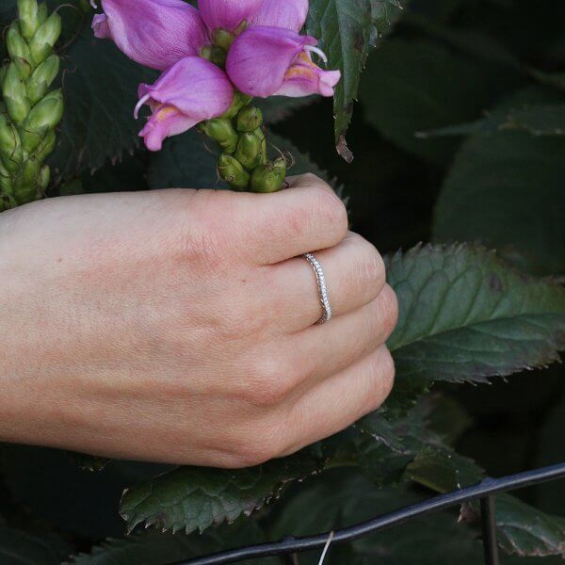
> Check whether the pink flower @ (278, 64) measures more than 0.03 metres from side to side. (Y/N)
N
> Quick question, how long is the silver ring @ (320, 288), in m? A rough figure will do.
0.02 metres
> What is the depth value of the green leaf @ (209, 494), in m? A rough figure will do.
0.40 metres
